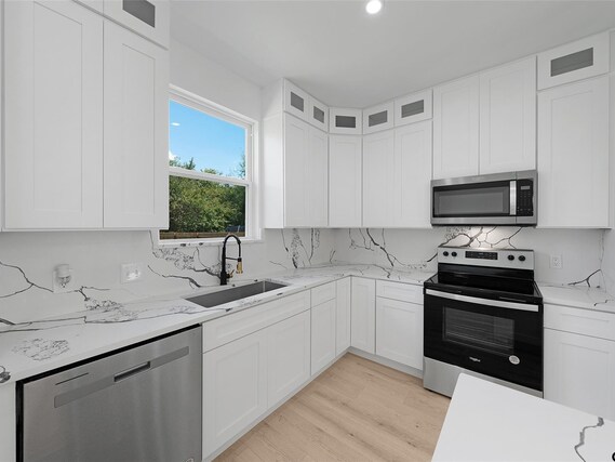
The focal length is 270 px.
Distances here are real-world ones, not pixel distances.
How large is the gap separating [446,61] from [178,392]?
2.93 m

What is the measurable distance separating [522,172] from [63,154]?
2854 millimetres

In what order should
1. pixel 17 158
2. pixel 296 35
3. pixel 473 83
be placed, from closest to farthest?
pixel 17 158 → pixel 296 35 → pixel 473 83

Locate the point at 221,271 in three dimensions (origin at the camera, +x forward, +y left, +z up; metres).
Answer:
(2.27, 0.71, -0.33)

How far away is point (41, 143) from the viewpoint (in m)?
1.20

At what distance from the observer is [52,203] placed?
48.4 inches

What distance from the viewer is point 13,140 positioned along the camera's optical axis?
3.71 ft

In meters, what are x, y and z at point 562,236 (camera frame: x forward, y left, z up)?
(2.16, -2.14, -0.04)

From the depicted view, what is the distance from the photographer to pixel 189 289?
2064 mm

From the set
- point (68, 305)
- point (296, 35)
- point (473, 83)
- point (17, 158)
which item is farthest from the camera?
point (473, 83)

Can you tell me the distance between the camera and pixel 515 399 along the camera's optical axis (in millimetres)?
700

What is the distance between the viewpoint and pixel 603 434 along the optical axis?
1.88ft

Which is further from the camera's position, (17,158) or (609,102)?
(609,102)

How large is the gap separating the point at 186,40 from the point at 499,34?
7.36ft

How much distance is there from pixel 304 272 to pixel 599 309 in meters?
2.24

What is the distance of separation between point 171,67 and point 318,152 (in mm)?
1452

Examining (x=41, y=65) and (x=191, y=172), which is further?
(x=191, y=172)

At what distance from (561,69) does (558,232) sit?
1.26 metres

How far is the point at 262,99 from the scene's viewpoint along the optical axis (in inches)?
104

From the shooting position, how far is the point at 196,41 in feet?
6.66

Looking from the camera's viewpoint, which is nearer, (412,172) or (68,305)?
(68,305)

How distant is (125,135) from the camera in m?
1.45

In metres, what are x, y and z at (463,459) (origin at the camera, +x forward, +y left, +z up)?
(0.53, -0.31, -0.46)
